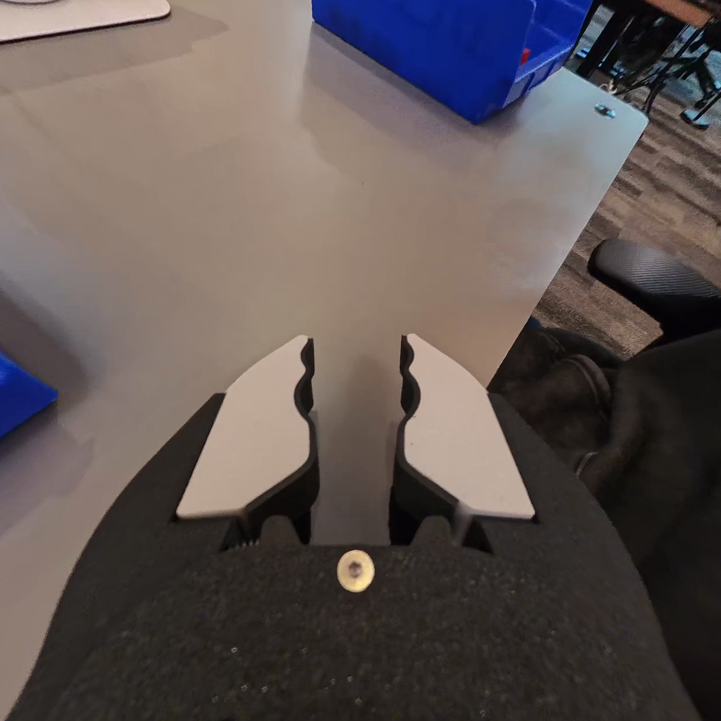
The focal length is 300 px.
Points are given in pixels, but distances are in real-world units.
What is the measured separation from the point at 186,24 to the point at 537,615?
0.54 metres

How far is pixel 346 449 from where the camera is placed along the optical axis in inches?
6.68

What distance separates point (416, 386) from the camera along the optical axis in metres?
0.10

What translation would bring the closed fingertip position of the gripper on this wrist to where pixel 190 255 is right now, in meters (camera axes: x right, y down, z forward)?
(-0.114, -0.062, 0.061)

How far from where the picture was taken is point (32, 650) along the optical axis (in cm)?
11.4

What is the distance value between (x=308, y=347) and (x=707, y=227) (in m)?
2.87

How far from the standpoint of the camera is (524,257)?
0.894 feet

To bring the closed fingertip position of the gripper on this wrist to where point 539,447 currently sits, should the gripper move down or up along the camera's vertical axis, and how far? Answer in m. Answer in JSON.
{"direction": "down", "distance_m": 0.031}

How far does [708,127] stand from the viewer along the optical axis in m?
2.60

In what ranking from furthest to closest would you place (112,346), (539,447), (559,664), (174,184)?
(174,184), (112,346), (539,447), (559,664)

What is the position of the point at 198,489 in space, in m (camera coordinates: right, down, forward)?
(-0.035, 0.028, 0.065)

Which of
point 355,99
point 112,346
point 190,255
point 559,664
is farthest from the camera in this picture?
point 355,99

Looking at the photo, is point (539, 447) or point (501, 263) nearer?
point (539, 447)

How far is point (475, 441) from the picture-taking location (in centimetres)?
7.6

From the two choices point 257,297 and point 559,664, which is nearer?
point 559,664

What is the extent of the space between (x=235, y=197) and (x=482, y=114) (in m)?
0.31

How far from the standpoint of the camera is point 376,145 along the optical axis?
0.991 ft

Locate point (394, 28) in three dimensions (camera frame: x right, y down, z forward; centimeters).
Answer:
(3.9, -37.6, 34.2)

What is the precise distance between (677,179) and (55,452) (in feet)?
10.66

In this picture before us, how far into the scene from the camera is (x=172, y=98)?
271 millimetres

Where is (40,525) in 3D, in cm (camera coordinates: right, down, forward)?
(-13.8, 7.1, 13.0)

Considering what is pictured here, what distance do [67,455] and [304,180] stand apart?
0.25 m

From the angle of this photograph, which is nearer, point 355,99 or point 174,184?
point 174,184

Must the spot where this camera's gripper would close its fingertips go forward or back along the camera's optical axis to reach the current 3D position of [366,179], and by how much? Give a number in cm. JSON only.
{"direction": "forward", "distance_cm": 13.3}

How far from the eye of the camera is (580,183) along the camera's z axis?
350mm

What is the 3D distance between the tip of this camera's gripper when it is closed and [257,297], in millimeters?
94

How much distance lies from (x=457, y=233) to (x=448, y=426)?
9.32 inches
